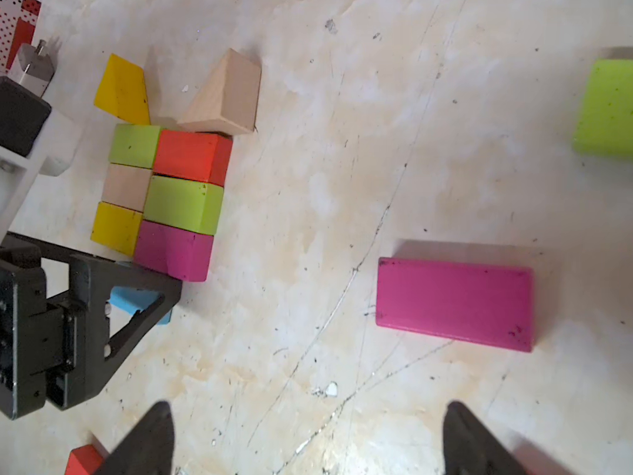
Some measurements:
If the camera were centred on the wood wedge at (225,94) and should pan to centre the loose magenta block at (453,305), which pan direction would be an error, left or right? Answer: left
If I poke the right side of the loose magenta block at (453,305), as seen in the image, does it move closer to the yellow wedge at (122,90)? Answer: yes
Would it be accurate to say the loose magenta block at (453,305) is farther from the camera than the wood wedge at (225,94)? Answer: no
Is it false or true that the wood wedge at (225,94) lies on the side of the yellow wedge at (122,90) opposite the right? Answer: false
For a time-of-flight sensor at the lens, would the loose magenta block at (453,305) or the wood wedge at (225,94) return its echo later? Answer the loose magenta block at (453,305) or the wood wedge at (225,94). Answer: the wood wedge
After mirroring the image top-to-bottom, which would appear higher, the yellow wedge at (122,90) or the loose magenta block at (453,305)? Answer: the loose magenta block
